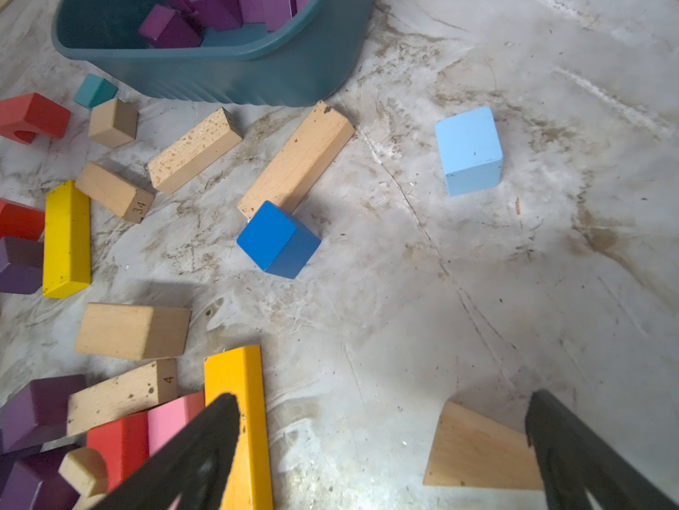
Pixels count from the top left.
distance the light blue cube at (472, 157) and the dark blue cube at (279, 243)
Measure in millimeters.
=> About 111 millimeters.
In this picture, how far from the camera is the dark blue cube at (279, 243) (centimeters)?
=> About 17.1 centimeters.
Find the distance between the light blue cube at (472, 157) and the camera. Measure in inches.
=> About 6.0 inches.
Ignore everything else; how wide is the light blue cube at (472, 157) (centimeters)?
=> About 2.9 centimeters.
